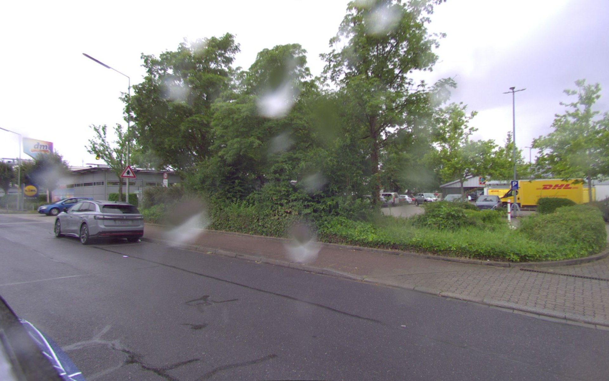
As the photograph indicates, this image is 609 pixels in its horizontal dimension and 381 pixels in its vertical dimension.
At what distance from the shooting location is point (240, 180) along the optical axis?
556 inches

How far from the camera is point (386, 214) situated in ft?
37.9

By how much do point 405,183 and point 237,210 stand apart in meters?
47.0

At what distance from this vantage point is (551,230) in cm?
739

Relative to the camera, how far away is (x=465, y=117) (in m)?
25.9

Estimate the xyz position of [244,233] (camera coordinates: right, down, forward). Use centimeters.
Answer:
(-215, 165, 1222)

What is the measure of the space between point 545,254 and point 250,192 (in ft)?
33.8

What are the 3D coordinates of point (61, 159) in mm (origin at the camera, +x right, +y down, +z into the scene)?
(-27759, -3423, 36794)

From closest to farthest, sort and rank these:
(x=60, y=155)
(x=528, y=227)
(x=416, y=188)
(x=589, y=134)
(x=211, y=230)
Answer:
(x=528, y=227)
(x=211, y=230)
(x=589, y=134)
(x=60, y=155)
(x=416, y=188)

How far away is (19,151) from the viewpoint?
1390 inches

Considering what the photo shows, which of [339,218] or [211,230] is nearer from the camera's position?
[339,218]

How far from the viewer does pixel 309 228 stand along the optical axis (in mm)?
10244

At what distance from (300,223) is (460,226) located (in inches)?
187

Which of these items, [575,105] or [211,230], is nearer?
[211,230]

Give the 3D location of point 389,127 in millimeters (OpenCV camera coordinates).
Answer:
(3215, -2151, 11376)

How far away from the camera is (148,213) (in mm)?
17586

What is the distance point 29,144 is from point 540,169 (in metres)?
52.7

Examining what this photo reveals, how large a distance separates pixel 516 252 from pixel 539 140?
20432 mm

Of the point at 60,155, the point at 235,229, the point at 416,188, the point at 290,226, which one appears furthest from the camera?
the point at 416,188

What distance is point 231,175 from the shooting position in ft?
45.8

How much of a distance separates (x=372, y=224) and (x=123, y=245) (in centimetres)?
855

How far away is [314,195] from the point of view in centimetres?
1097

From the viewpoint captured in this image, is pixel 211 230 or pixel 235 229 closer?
pixel 235 229
